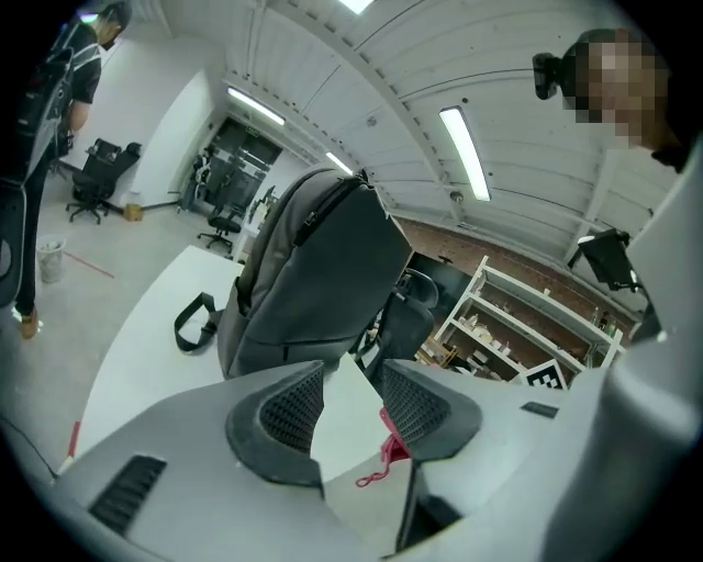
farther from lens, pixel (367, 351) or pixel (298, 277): Pixel (367, 351)
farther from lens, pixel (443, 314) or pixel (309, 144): Pixel (309, 144)
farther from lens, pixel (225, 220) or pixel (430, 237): Pixel (430, 237)
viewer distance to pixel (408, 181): 3.04 m
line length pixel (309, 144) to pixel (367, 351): 4.57 m
